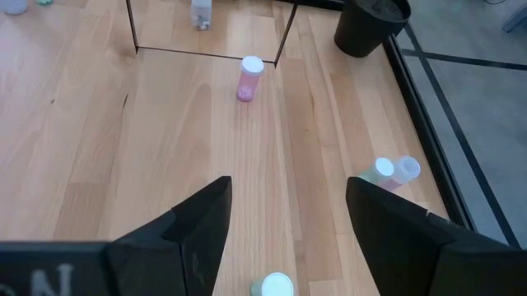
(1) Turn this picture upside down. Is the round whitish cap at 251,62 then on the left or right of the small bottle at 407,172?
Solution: right
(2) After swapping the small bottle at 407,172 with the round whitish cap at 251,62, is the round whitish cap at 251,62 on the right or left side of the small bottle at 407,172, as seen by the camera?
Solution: right
